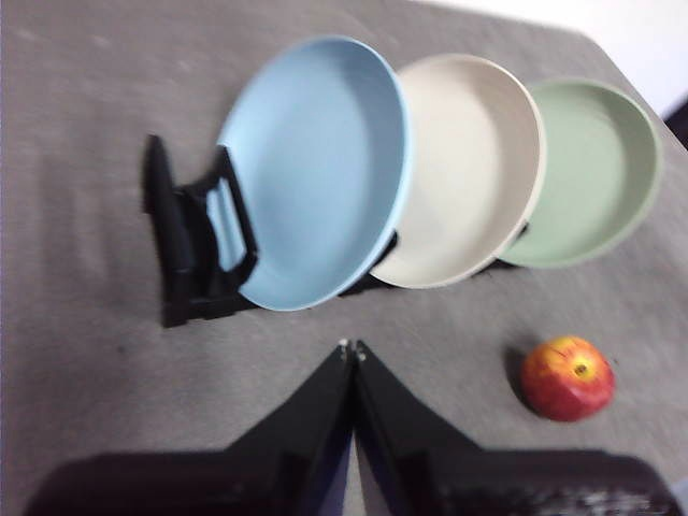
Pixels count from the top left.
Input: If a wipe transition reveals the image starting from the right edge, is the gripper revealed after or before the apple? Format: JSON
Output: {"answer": "after"}
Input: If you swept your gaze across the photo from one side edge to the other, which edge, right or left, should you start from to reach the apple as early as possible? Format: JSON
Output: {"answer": "right"}
